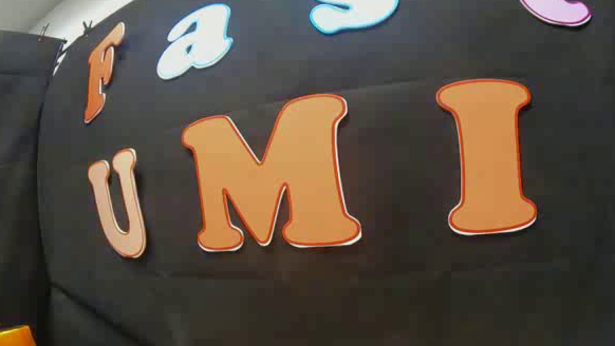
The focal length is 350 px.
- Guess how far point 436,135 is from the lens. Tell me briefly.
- That's 0.54 m.
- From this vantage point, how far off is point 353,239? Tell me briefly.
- 0.59 m.
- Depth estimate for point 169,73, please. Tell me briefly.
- Point 169,73 sits about 0.74 m away.
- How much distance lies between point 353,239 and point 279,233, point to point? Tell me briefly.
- It's about 0.14 m.
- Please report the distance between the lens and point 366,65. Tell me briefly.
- The camera is 0.57 m from point 366,65.
